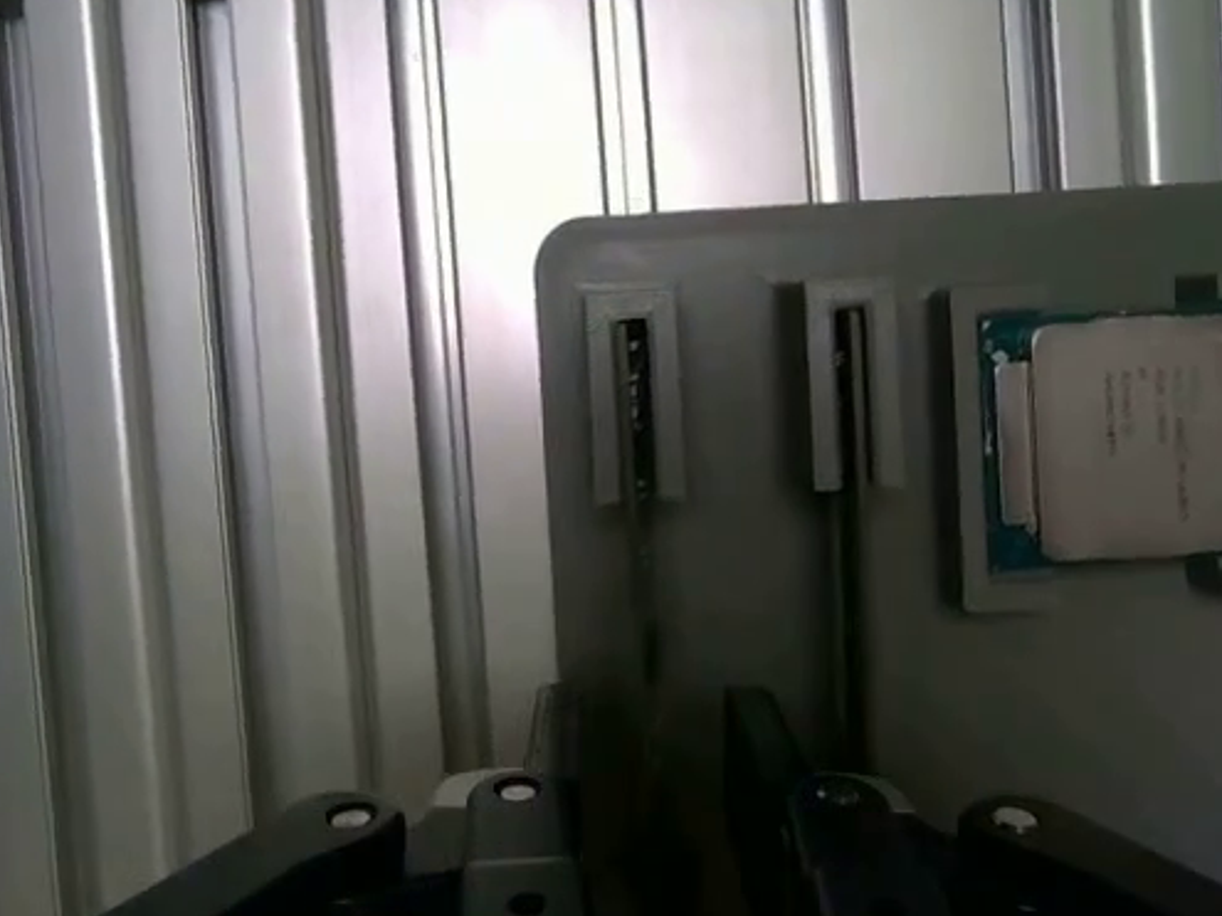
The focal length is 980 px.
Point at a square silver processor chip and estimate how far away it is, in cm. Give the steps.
Position in the image: (1139, 398)
Edge pixels: (1137, 316), (1148, 557)
Size in pixels = sqrt((1148 - 1137)^2 + (557 - 316)^2) = 241 px
Physical size: about 4.2 cm
Distance = focal length * physical size / size in pixels = 980 * 4.2 / 241 = 17.1 cm
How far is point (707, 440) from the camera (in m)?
0.18
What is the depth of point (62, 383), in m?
0.19
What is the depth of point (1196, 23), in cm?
18.6
